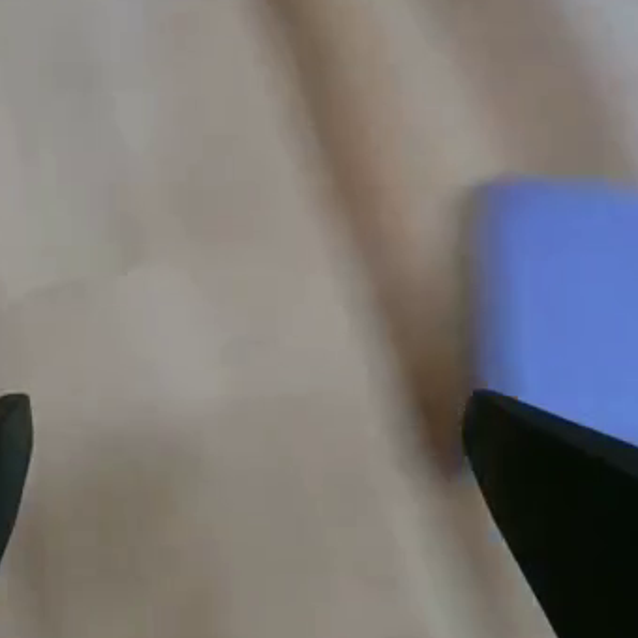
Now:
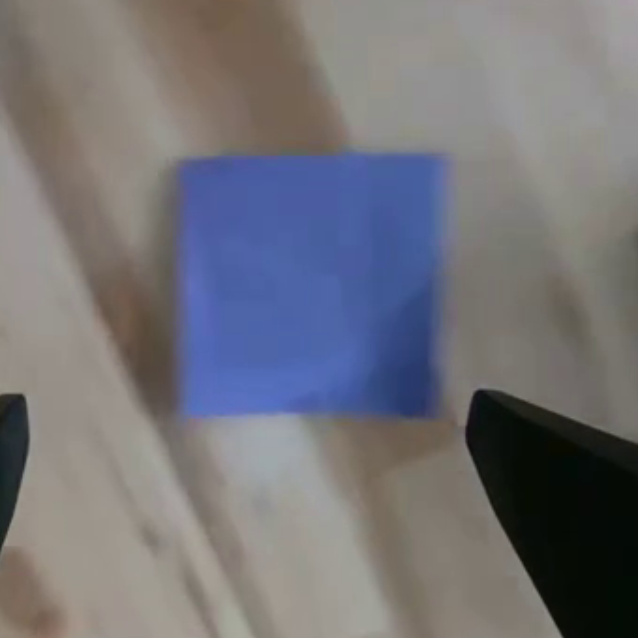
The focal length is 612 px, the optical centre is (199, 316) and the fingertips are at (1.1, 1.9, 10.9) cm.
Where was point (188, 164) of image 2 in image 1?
[490, 188]
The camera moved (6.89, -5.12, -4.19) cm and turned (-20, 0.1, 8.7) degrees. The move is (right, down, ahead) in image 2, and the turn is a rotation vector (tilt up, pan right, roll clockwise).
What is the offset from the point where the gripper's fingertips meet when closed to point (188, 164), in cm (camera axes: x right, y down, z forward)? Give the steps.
Same point in image 1: (490, 188)
Lens distortion: small
With the camera's turn undone = (490, 188) rotated by (20, -0.1, -8.7) degrees = (493, -116)
Disparity in x = 493 − 188 = 305 px
Pixels from centre = 493 − 199 = 294 px
Depth = (focal length × move right − pixels from centre × move ahead) / disparity = (612 × 6.89 − 294 × (-4.19)) / 305 = (4216.68 − (-1231.86)) / 305 = 5448.54 / 305 = 17.9 cm
Right of the camera = (x − centre x) × depth / focal length = (188 − 199) × 17.9 / 612 = -0.3 cm
Down from the camera = (y − centre y) × depth / focal length = (164 − 316) × 17.9 / 612 = -4.4 cm
Offset = (right, down, depth) − fingertips = (-0.3, -4.4, 17.9) − (1.1, 1.9, 10.9) = (-1.4, -6.3, 7.0) cm
Would the fingertips close on that exact spot? no
